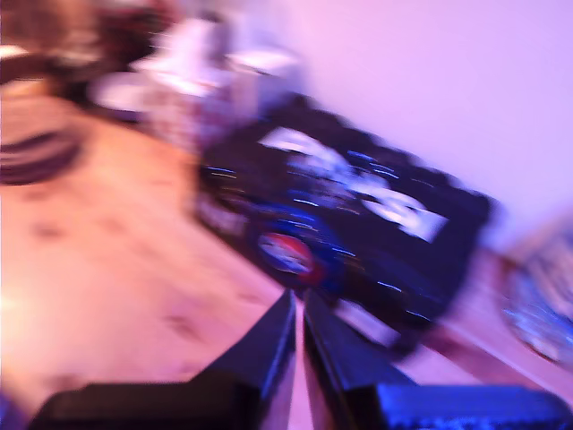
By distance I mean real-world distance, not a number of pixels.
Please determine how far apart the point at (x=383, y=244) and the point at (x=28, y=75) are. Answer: about 76.4 cm
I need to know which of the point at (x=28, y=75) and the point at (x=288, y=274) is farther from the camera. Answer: the point at (x=28, y=75)
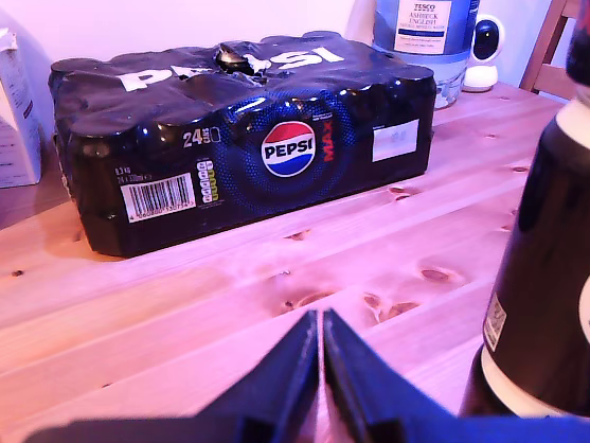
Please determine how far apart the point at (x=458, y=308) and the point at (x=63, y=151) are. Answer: about 36.5 cm
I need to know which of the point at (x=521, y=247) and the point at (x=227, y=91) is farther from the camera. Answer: the point at (x=227, y=91)
